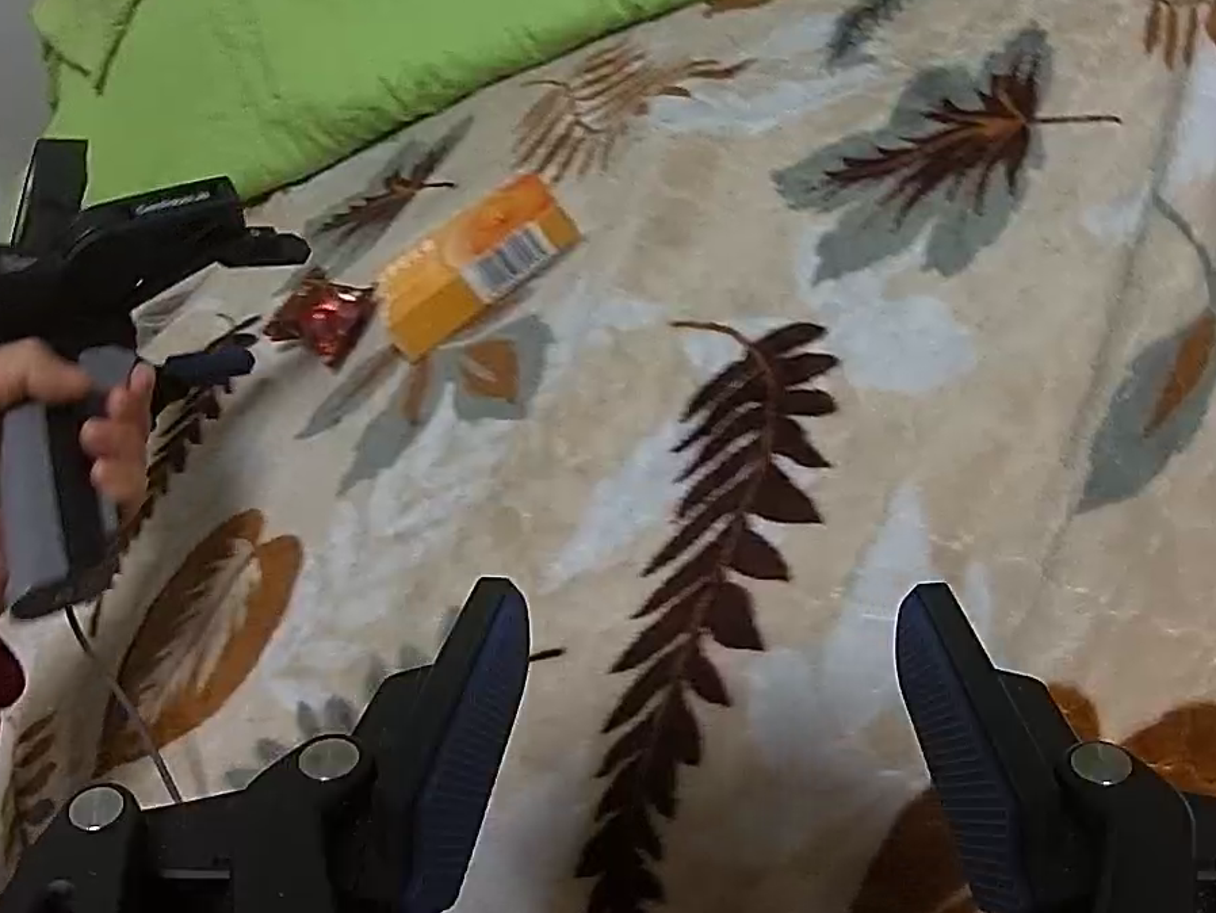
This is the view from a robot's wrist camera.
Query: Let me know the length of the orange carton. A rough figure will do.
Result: The physical length of the orange carton comes to roughly 10 cm.
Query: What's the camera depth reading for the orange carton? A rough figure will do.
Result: The orange carton appears at a camera distance of 38 cm.
